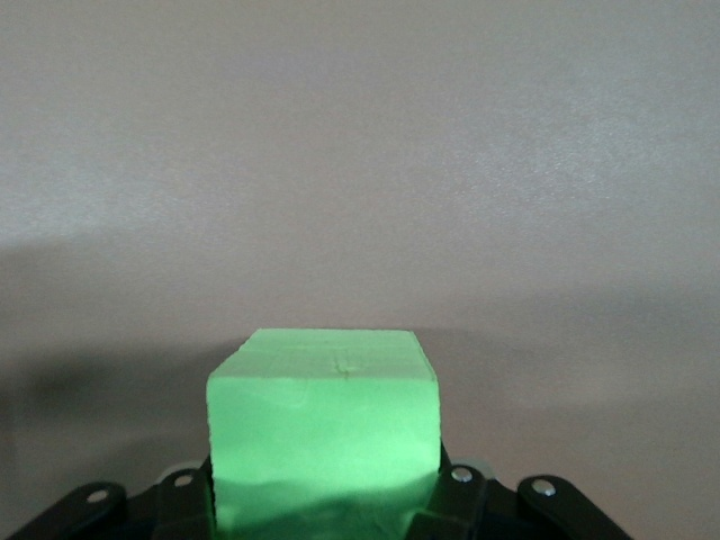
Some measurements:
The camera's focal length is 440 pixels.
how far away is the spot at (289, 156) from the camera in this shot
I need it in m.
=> around 0.197 meters
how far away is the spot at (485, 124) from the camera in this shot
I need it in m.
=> around 0.198 meters
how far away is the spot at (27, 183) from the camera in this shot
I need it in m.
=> around 0.195 meters
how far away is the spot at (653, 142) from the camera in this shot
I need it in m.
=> around 0.196 meters
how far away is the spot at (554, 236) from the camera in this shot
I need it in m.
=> around 0.199 meters
